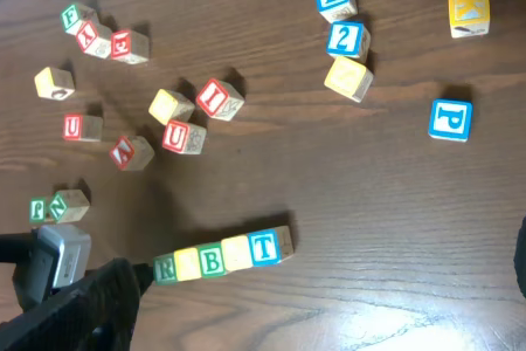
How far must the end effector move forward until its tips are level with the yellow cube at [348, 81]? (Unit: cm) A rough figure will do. 25 cm.
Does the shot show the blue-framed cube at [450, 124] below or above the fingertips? Above.
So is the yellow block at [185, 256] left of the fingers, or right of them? Left.
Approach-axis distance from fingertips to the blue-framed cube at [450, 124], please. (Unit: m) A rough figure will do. 0.21 m.
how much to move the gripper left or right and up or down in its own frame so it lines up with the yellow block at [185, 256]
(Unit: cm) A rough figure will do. Left: 14 cm / down: 20 cm.
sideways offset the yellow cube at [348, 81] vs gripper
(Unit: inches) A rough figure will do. Right: 1 in.
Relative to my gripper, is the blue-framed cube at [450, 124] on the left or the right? Right.
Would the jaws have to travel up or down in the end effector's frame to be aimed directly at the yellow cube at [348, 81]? Down.
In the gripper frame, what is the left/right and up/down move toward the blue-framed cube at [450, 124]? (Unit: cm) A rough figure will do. Right: 10 cm / down: 4 cm.
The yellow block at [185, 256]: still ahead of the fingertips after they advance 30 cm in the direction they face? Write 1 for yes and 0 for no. 0
